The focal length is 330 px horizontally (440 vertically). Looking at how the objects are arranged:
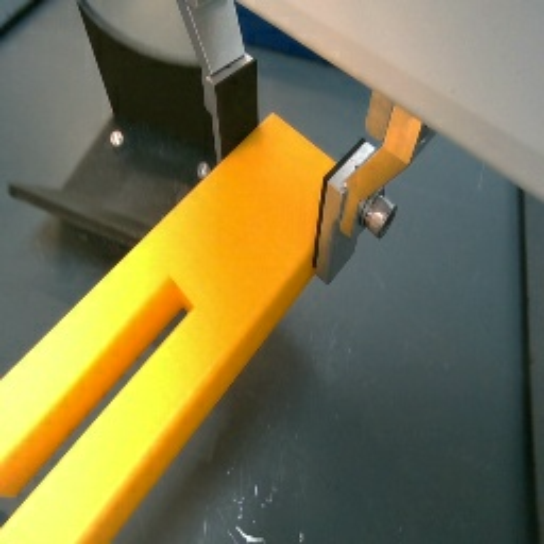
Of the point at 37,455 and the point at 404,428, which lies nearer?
the point at 37,455

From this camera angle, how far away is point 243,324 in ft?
0.409

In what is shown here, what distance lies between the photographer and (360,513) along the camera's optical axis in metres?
0.168

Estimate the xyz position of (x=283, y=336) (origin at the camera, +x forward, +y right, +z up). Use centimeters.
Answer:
(20.7, 1.1, -3.0)

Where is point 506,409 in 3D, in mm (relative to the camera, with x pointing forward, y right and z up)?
(190, 139, -60)

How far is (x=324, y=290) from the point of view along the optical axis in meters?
0.220

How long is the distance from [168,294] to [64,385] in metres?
0.043

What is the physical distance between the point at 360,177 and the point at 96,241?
0.196 m

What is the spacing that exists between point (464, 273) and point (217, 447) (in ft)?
0.604

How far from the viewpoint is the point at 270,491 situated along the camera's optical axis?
17.1cm

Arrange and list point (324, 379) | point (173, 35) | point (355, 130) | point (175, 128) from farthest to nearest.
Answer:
point (355, 130) > point (175, 128) > point (173, 35) > point (324, 379)

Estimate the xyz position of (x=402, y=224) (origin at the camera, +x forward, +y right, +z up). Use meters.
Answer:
(0.244, 0.101, 0.026)

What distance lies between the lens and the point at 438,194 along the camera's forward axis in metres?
0.256

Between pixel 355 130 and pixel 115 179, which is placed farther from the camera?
pixel 355 130

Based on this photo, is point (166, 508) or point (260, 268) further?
point (166, 508)

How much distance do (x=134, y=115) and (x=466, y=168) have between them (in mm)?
272

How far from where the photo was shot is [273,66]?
320 mm

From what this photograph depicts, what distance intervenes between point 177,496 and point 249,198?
0.120 meters

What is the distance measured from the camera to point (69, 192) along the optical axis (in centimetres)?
24.2

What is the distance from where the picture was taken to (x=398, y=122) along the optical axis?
3.75 inches

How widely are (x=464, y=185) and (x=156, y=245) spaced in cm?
24.1

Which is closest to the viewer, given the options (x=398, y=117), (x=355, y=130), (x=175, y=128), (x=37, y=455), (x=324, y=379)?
(x=398, y=117)

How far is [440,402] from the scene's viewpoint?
19.1 cm
